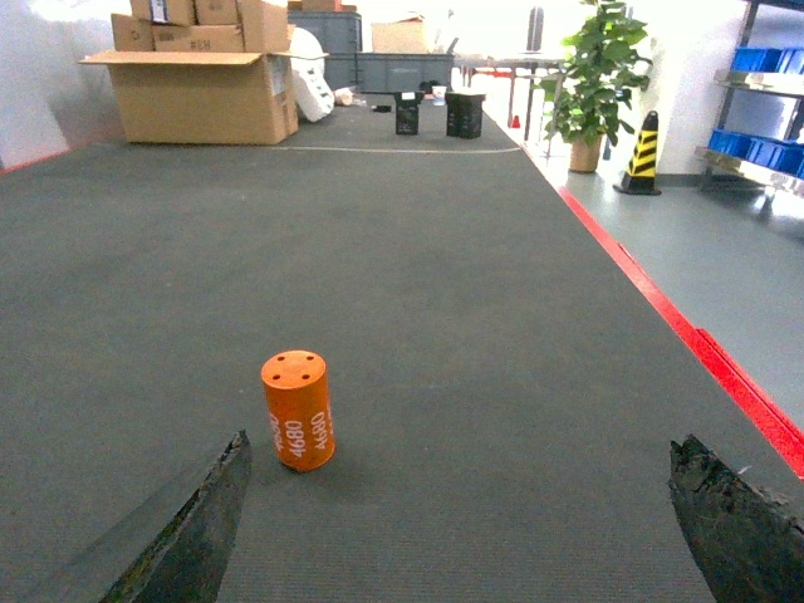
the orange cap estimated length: 8.9 centimetres
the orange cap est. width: 4.3 centimetres
